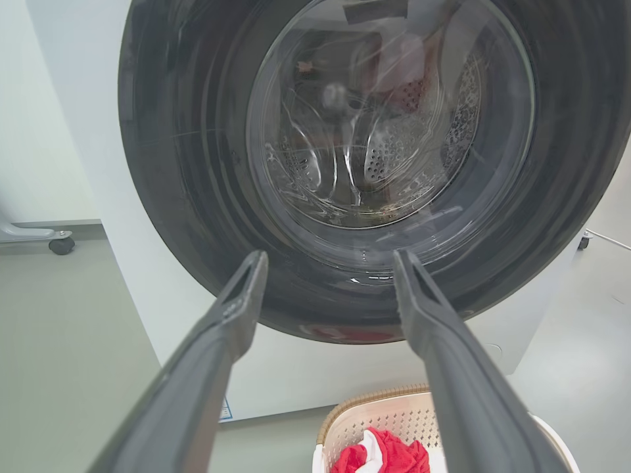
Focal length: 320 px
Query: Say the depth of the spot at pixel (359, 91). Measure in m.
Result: 0.325
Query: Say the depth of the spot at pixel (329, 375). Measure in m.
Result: 0.497
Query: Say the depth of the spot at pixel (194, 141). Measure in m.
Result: 0.290
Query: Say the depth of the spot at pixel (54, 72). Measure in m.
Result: 0.263
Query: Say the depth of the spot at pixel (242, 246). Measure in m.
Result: 0.350
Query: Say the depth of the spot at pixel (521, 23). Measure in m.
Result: 0.263
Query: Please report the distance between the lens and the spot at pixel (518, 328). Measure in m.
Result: 0.490
